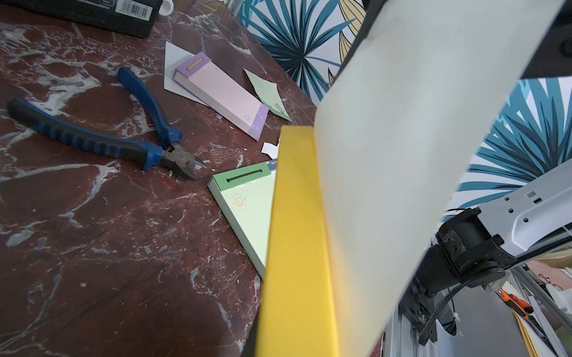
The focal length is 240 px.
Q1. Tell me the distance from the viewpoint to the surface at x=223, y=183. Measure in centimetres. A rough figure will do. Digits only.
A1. 27

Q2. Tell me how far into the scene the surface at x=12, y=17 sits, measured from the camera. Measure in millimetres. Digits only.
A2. 243

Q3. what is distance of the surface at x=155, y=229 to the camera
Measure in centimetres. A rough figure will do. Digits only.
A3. 21

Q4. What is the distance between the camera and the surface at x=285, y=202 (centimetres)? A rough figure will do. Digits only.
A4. 7

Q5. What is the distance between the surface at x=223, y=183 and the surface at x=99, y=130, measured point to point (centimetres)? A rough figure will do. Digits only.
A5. 13

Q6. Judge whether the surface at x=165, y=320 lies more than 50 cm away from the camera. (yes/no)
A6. No.

